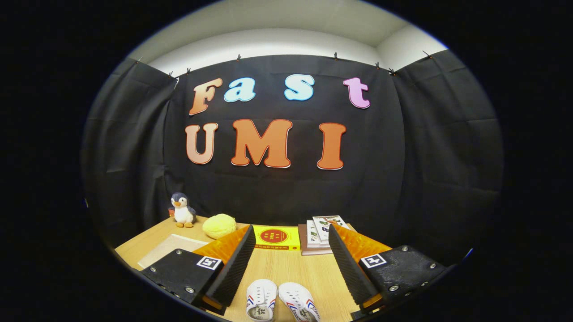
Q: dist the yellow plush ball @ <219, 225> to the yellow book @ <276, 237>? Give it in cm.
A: 27.9 cm.
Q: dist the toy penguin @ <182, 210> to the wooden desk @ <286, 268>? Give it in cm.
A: 64.9 cm.
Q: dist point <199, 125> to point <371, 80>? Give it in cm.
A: 135.1 cm.
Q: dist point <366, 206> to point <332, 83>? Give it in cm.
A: 97.1 cm.
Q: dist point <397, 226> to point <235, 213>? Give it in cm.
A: 121.6 cm.
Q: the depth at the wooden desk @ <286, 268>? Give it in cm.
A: 43.2 cm.
